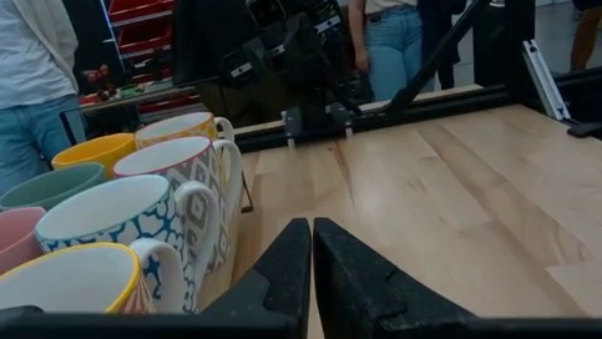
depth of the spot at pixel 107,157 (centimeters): 39.9
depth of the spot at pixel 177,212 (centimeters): 26.1
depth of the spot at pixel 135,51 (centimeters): 442.1
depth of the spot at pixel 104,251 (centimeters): 19.3
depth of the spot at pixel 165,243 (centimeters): 21.9
